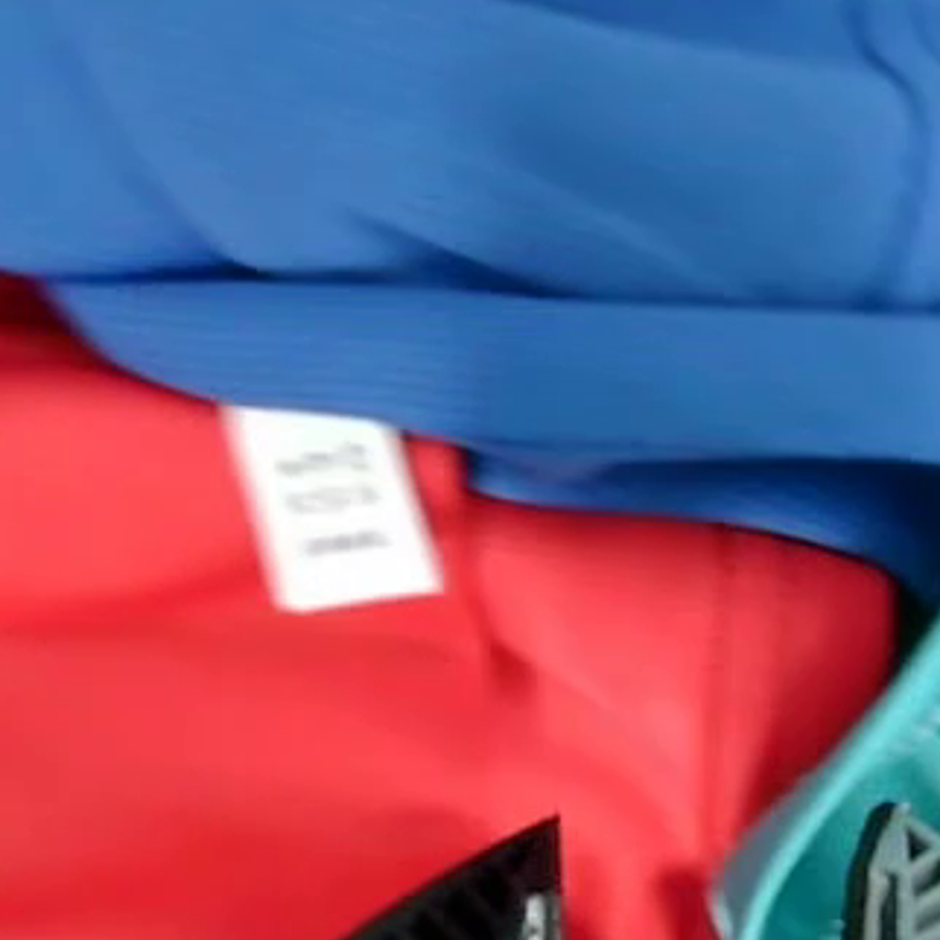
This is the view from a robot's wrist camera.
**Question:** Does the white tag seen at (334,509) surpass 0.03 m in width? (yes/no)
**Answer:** No

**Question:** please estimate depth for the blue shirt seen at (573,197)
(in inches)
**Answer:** 3.8 in

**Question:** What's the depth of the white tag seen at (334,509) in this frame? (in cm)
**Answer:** 10.8 cm

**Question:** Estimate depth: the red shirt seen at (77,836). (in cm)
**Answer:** 12.4 cm

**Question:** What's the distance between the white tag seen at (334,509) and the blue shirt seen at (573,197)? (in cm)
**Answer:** 3.1 cm

